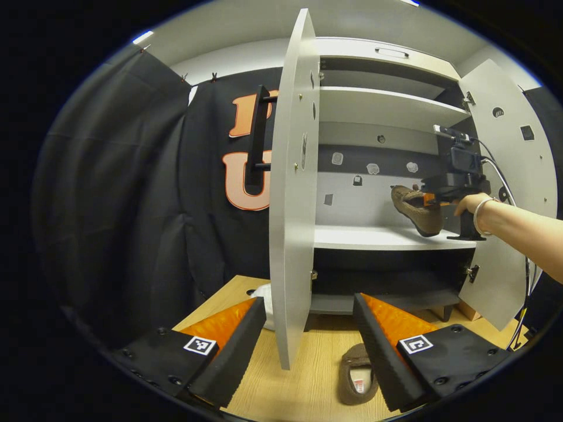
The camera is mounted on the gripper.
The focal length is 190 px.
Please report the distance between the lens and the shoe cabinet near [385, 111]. Close to 50.1 cm.
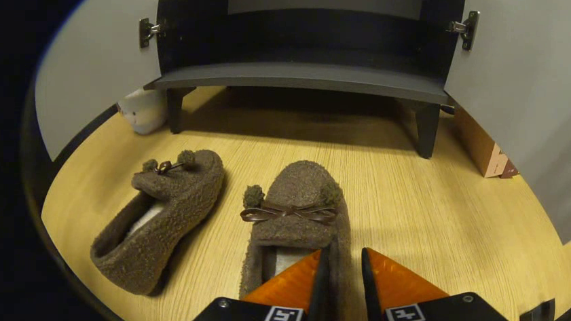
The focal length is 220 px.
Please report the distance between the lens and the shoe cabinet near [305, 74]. Close to 27.0 cm.
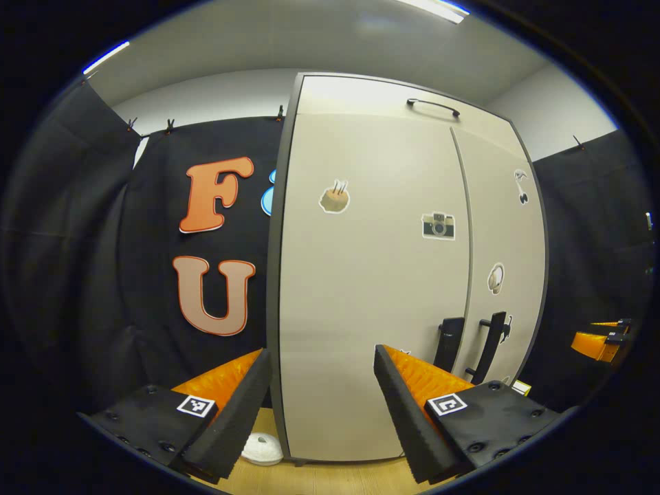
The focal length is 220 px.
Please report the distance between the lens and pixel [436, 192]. Close to 33.6 cm.
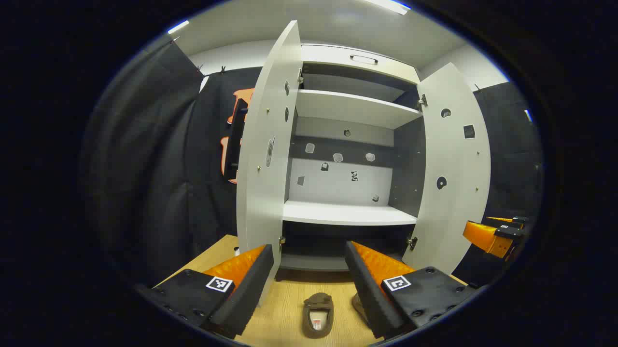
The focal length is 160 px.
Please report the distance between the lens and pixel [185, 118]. Close to 73.7 cm.
